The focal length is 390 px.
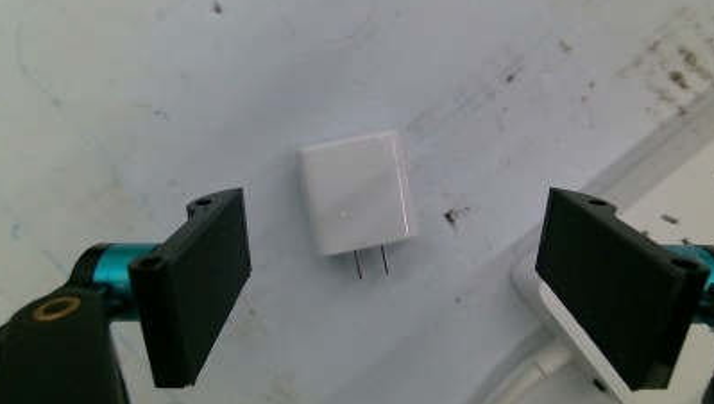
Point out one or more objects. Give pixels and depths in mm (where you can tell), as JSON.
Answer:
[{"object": "white power strip", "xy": [571, 333]}, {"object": "small white plug adapter", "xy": [360, 193], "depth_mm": 174}]

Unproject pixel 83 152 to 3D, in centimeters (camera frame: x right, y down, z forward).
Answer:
(-13.4, -2.4, 19.1)

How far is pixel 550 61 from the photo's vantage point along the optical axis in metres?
0.195

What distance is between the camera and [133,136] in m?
0.191

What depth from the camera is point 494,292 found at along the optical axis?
196 millimetres

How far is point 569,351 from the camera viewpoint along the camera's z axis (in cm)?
17.9

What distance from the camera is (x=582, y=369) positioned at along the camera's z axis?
0.605 feet

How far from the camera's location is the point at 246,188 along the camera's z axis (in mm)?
193

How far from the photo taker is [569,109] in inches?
7.69

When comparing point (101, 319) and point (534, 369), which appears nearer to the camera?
point (101, 319)

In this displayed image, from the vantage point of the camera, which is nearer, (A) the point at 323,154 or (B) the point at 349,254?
(A) the point at 323,154

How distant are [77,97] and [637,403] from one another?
29.8cm

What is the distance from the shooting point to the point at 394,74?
193 millimetres

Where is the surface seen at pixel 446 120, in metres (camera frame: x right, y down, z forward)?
(0.045, -0.041, 0.194)

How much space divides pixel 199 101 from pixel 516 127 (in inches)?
6.22

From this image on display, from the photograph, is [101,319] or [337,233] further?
[337,233]

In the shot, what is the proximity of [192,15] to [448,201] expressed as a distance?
0.511ft
